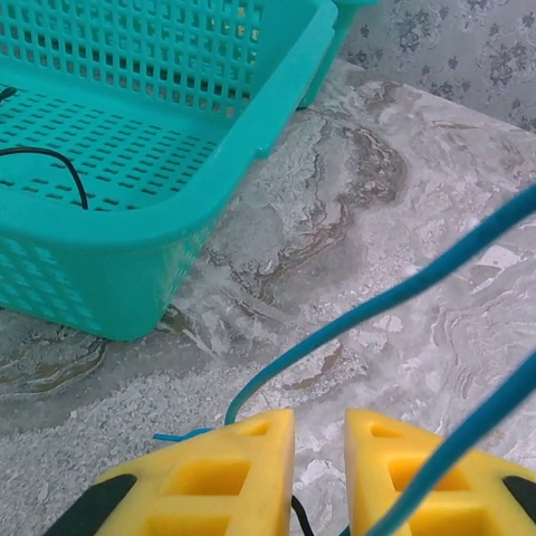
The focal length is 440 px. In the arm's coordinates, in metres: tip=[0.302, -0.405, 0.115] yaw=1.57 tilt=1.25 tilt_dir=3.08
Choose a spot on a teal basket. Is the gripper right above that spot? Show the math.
Teal basket: at (161, 97)
Going straight down, the gripper lands: below the image
Error right in the image ≈ -0.107 m
Error up in the image ≈ 0.286 m
Image right, in the arm's axes = (cos(yaw), sin(yaw)) = (cos(1.57), sin(1.57)) = (0.001, 1.000)
Image up, in the arm's axes = (-sin(yaw), cos(yaw)) = (-1.000, 0.001)
Move = error right * image right + error up * image up = -0.107 * (0.001, 1.000) + 0.286 * (-1.000, 0.001) = (-0.286, -0.107) m
New position = tip + move = (0.302, -0.405) + (-0.286, -0.107) = (0.016, -0.512) m
Length of the move = sqrt((-0.286)^2 + (-0.107)^2) = 0.305 m
Lined up (within 0.02 m)? 0.305 >= 0.02, so no
